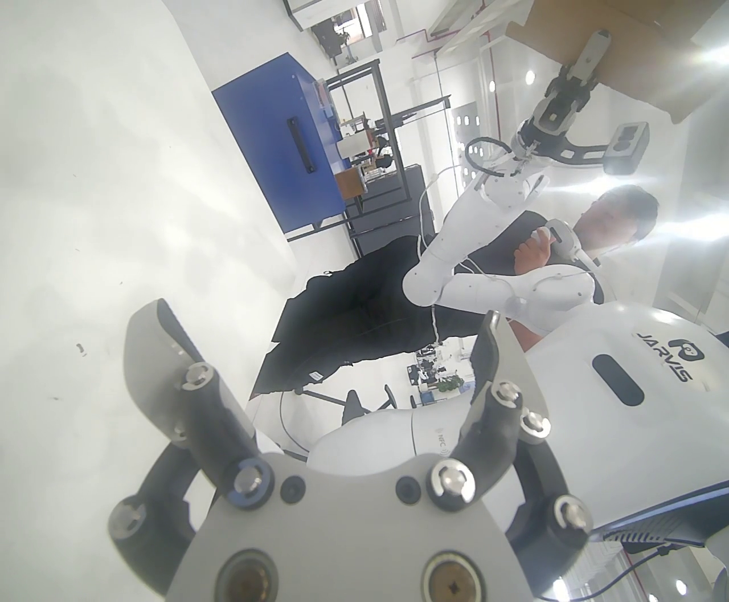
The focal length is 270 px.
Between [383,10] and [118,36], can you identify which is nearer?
[118,36]

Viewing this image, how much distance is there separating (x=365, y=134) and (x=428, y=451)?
1197mm

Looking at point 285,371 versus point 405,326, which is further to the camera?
point 285,371

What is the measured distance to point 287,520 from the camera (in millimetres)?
52

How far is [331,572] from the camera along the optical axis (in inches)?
1.80

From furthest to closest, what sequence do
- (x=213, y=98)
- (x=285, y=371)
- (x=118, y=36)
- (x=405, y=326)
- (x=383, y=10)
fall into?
(x=383, y=10) > (x=285, y=371) > (x=405, y=326) > (x=213, y=98) > (x=118, y=36)

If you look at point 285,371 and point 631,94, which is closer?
point 631,94

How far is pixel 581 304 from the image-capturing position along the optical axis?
47.3 cm

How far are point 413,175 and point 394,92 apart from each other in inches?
125.54

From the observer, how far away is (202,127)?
1.547ft

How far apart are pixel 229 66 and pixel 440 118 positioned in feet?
15.400

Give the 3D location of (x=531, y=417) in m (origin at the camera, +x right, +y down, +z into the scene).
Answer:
(0.053, 0.035, 0.080)

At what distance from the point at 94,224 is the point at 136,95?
0.220 meters

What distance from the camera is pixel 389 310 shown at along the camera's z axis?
90.2 cm

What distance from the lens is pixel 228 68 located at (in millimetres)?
2100

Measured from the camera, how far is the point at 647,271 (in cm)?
356.2

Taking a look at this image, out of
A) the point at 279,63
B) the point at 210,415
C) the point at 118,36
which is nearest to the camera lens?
the point at 210,415

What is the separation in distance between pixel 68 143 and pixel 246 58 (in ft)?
10.670

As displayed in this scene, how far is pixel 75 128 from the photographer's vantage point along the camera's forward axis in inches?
9.84

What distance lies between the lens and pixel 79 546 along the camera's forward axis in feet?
0.563

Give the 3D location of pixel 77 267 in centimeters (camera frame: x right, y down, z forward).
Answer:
(-24.8, -3.0, 23.0)

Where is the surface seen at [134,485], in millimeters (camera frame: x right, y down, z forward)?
(-194, 163, 225)

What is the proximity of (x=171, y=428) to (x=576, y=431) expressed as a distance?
0.392 metres
